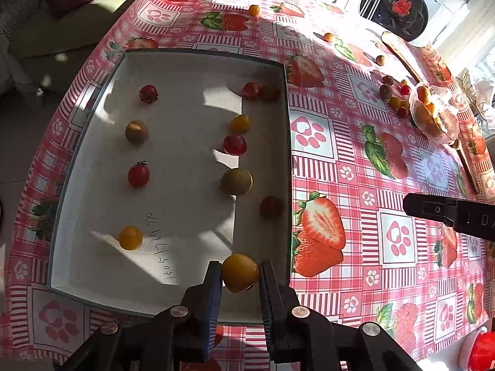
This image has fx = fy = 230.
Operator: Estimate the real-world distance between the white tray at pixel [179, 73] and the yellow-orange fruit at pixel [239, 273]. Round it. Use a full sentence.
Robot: The straight-line distance between the white tray at pixel [179, 73] and the yellow-orange fruit at pixel [239, 273] is 27 centimetres.
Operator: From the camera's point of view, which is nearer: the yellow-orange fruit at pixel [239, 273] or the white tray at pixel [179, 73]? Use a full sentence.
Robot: Checking the yellow-orange fruit at pixel [239, 273] against the white tray at pixel [179, 73], the one with less depth is the yellow-orange fruit.
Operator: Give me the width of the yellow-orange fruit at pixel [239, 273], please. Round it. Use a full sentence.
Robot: The yellow-orange fruit at pixel [239, 273] is approximately 2 centimetres in width.
